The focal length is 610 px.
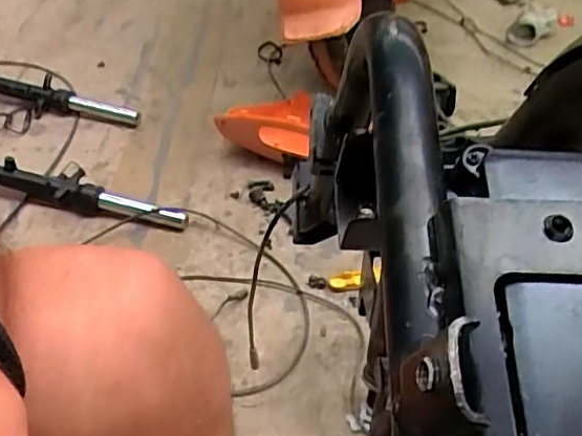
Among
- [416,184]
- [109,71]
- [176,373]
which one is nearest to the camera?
[416,184]

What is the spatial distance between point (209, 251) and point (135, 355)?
585 millimetres

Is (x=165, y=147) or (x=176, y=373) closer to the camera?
(x=176, y=373)

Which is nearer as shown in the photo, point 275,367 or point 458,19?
point 275,367

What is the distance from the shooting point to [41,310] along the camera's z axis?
0.773ft

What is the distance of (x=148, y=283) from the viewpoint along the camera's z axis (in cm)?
26.3

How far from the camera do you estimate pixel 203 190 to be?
88.4 centimetres

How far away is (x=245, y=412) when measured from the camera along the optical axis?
69.0 cm

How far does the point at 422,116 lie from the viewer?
17.7 cm

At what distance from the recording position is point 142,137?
3.126 ft

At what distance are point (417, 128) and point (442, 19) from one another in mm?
1136

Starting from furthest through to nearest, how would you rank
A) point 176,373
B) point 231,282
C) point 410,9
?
1. point 410,9
2. point 231,282
3. point 176,373

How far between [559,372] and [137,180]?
2.676 ft

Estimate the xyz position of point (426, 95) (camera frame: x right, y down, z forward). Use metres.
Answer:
(0.039, -0.035, 0.181)

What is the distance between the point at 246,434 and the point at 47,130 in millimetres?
591

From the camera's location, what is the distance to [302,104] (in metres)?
0.872

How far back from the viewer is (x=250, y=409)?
692 millimetres

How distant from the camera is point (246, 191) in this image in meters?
0.898

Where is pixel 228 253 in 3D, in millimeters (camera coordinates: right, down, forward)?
(-85, 48, 827)

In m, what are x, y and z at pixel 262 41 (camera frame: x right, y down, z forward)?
(-0.047, -0.292, 1.011)

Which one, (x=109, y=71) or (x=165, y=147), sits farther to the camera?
(x=109, y=71)

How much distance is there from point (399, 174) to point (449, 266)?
0.105 ft

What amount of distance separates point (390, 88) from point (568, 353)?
3.33 inches
